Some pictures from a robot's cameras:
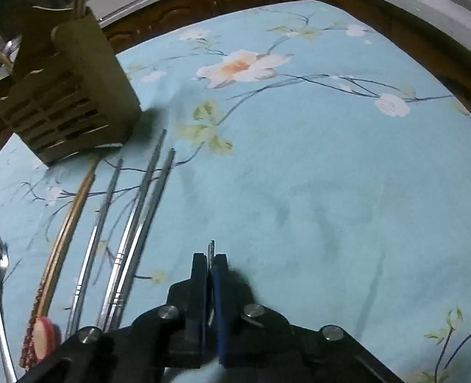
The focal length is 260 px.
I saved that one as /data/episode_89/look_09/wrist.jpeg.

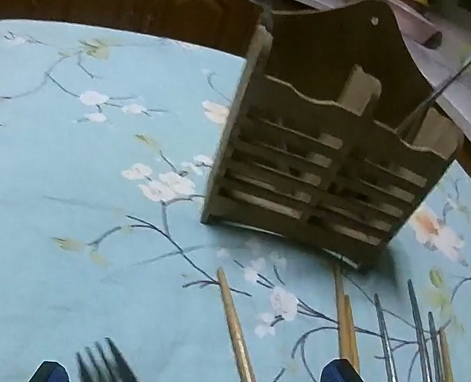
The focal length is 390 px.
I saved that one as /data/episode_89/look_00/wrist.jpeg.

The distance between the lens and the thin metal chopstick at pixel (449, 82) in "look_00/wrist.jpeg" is 266 mm.
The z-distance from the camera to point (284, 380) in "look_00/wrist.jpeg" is 203 mm.
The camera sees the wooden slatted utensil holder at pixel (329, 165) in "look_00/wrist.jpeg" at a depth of 248 mm.
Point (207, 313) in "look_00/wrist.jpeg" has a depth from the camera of 220 mm.
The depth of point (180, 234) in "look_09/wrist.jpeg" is 157 mm.
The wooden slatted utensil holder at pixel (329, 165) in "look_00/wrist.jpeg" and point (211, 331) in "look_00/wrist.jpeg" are 127 mm apart.
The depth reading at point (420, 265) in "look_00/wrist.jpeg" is 335 mm.
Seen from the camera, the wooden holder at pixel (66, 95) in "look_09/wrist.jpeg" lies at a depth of 191 mm.
